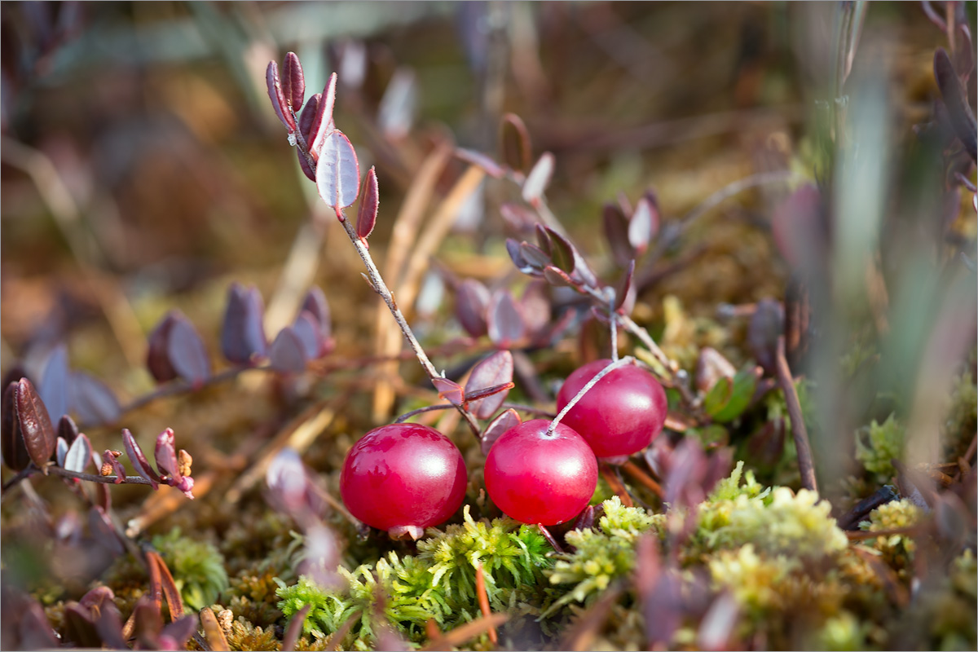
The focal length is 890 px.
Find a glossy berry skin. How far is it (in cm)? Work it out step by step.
Location: (403, 477)
Endpoints: (339, 482), (466, 473)
Span in pixels = √((466 - 339)² + (482 - 473)²) = 127 px
True span ≈ 1.2 cm
Distance from the camera = focal length · true span / span in pixels = 890 · 1.2 / 127 = 8.4 cm
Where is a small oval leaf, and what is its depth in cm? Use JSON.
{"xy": [337, 172], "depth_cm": 8.1}
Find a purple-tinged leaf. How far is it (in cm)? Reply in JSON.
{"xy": [34, 423], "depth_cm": 8.8}
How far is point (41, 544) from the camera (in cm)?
9.8
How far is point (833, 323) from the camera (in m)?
0.09
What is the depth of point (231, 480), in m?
0.12
